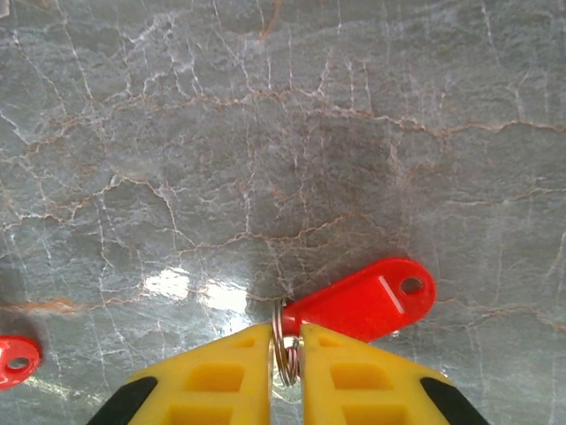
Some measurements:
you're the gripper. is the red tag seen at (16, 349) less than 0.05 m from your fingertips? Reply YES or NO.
NO
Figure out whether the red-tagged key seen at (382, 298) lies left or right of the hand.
right
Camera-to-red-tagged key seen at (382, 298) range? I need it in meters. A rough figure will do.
approx. 0.10 m
